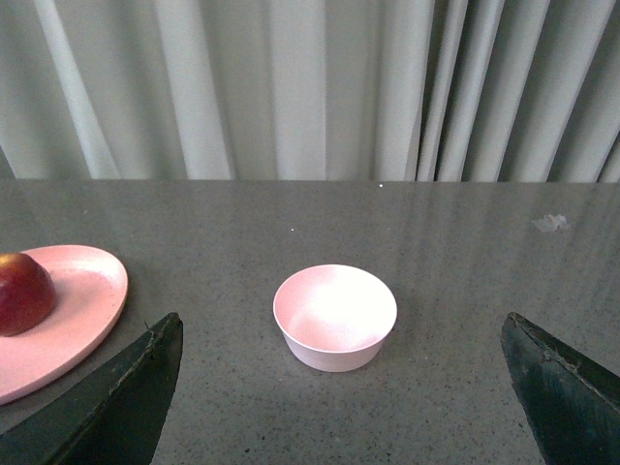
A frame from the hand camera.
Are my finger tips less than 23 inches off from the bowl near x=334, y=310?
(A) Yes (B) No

(A)

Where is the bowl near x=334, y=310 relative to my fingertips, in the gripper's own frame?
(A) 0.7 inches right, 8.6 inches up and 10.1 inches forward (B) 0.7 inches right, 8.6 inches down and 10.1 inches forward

(B)

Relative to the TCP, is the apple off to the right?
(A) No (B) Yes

(A)

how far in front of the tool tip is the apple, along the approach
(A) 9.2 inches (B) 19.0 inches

(A)

